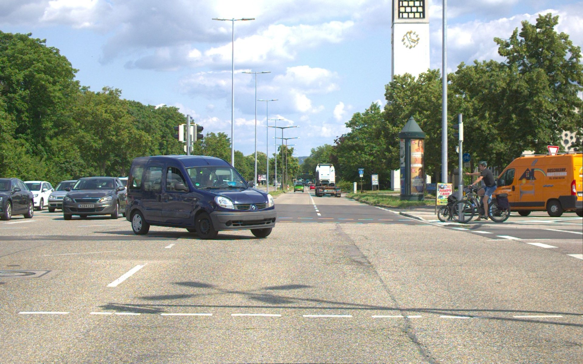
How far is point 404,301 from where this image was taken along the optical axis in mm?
11736

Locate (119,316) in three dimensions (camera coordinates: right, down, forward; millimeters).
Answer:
(-1687, 1358, 10305)

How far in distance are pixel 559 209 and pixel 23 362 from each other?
3536cm

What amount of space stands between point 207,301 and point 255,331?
205 centimetres

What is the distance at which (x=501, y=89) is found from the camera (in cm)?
5406

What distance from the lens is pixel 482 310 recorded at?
11.0 meters

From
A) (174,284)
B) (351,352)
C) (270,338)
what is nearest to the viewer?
(351,352)

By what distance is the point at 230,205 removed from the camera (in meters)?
21.3

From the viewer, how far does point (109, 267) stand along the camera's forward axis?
15.1m

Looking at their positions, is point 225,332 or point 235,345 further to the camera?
point 225,332

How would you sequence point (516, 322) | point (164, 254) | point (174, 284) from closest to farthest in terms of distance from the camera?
point (516, 322) → point (174, 284) → point (164, 254)

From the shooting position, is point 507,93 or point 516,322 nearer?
point 516,322

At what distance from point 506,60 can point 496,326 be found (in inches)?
2266

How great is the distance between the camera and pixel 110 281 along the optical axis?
13347 mm

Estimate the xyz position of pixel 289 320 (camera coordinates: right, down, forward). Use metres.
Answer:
(0.00, 1.39, 10.23)

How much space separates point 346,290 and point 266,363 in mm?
4737

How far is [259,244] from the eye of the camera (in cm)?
1966

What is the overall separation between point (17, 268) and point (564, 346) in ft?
28.1

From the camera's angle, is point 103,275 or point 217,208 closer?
point 103,275

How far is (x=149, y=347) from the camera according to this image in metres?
8.64

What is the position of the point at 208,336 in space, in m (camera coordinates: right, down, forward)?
(-0.72, 1.40, 9.26)

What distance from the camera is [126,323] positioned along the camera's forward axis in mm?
9830

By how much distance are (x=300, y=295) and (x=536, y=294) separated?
9.14 ft
